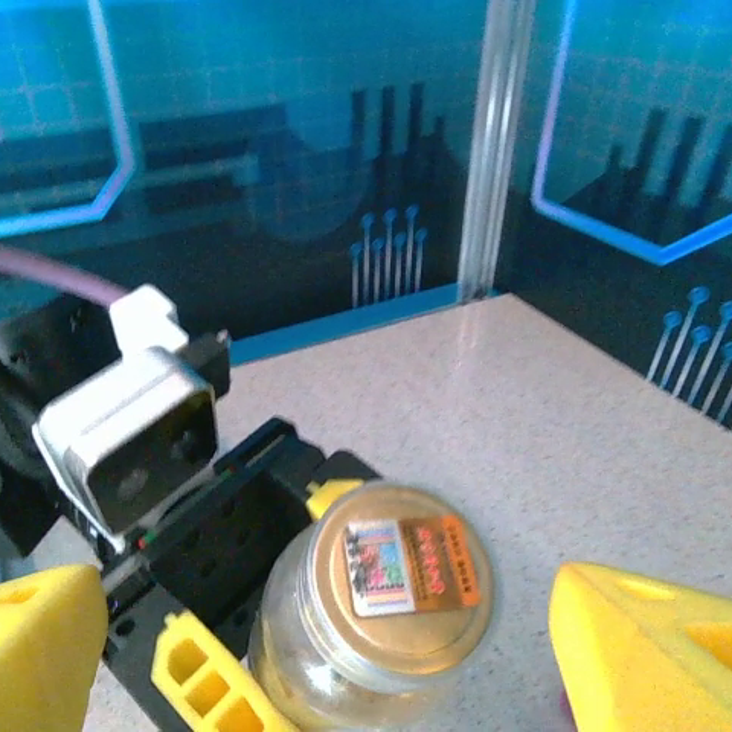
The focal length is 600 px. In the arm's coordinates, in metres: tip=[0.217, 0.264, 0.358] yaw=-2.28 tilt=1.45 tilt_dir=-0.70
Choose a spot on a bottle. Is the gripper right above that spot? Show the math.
Bottle: pixel (362, 671)
Spot straight below the gripper: (327, 663)
Gap right in the picture: about 0.007 m
Gap up in the picture: about 0.001 m
Picture right, in the arm's axes = (cos(yaw), sin(yaw)) = (cos(-2.28), sin(-2.28)) = (-0.651, -0.759)
Picture up, in the arm's axes = (-sin(yaw), cos(yaw)) = (0.759, -0.651)
Move = gap right * picture right + gap up * picture up = 0.007 * (-0.651, -0.759) + 0.001 * (0.759, -0.651) = (-0.004, -0.006) m
Target = tip + move = (0.217, 0.264) + (-0.004, -0.006) = (0.213, 0.258) m
Length of the move = sqrt((-0.004)^2 + (-0.006)^2) = 0.007 m
Lined up (within 0.02 m)? 0.007 < 0.02, so yes
